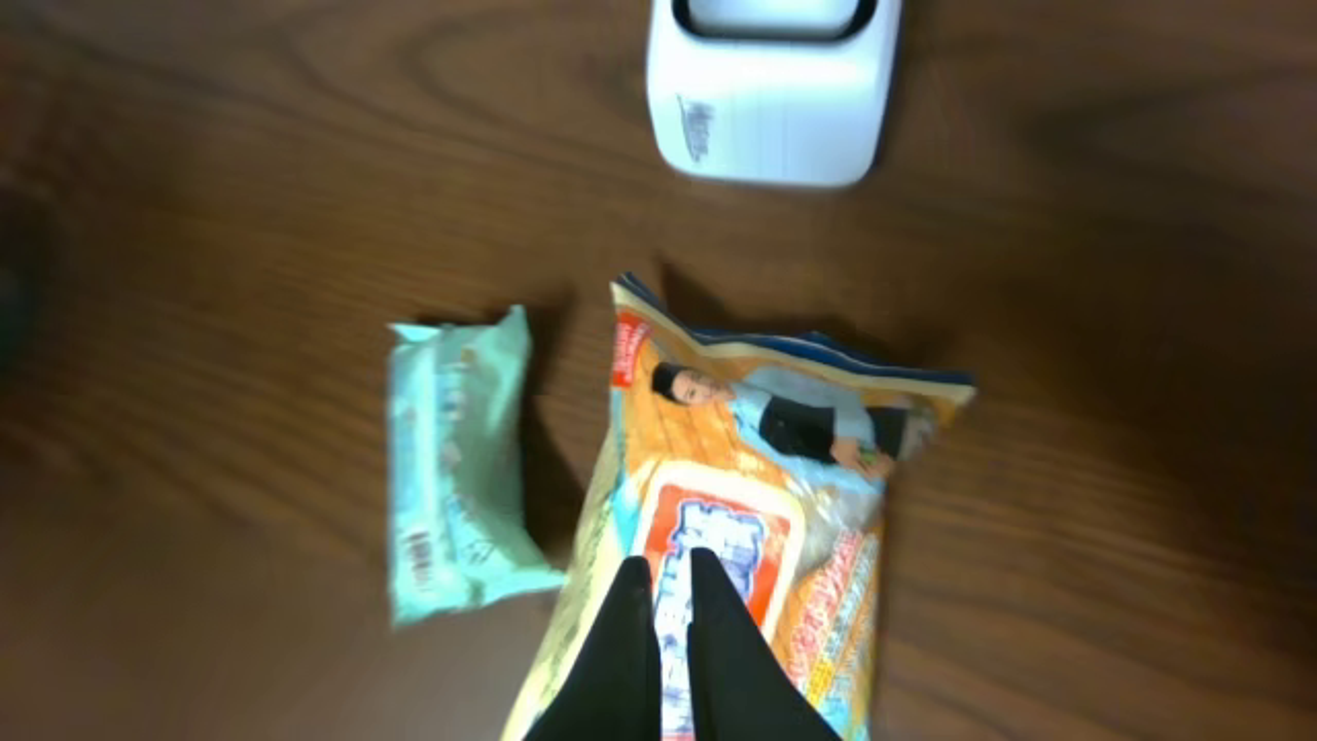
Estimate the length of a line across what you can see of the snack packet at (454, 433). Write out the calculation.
True size ~ 10.7 cm
Endpoints: (440, 328), (479, 605)
Apparent size = sqrt((479 - 440)**2 + (605 - 328)**2) = 280 px
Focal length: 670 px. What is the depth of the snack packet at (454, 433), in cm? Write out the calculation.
Distance from the camera = focal length * true size / apparent size = 670 * 10.7 / 280 = 25.6 cm
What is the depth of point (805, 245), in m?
0.280
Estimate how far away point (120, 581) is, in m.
0.307
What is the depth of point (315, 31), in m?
0.357
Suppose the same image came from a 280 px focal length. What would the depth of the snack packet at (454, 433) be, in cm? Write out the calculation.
Distance from the camera = focal length * true size / apparent size = 280 * 10.7 / 280 = 10.7 cm
